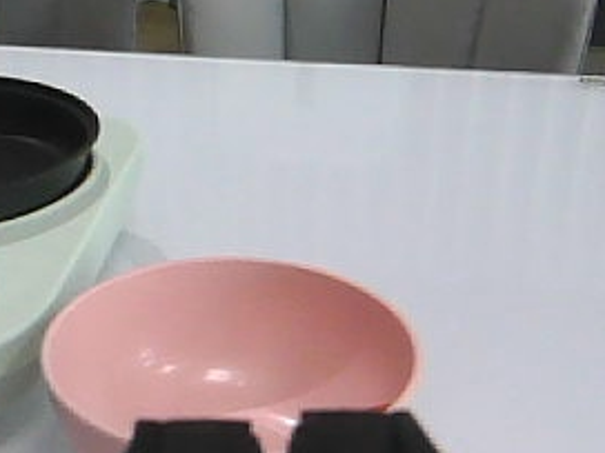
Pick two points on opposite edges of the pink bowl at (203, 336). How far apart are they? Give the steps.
Actual size ≈ 12.9 cm
Edge pixels: (46, 376), (417, 356)
Apparent size = √((417 - 46)² + (376 - 356)²) = 372 px
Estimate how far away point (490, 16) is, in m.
1.284
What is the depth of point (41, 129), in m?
0.571
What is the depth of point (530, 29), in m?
1.240
